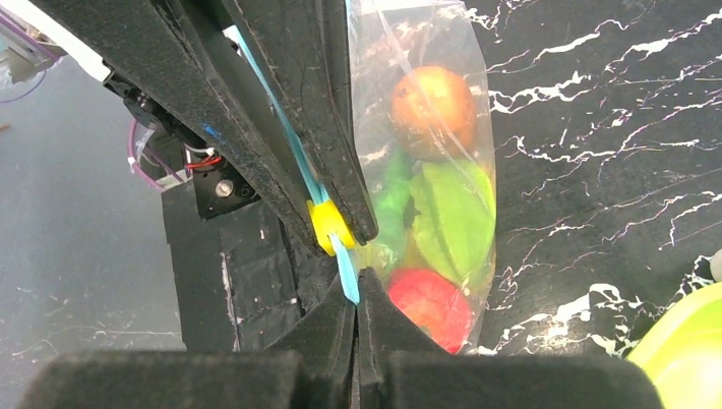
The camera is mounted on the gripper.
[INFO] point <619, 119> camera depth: 0.377 m
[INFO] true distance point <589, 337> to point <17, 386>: 0.541 m
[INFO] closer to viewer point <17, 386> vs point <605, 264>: point <605, 264>
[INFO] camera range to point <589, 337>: 0.320 m
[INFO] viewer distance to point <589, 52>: 0.411 m
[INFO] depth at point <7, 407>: 0.436 m
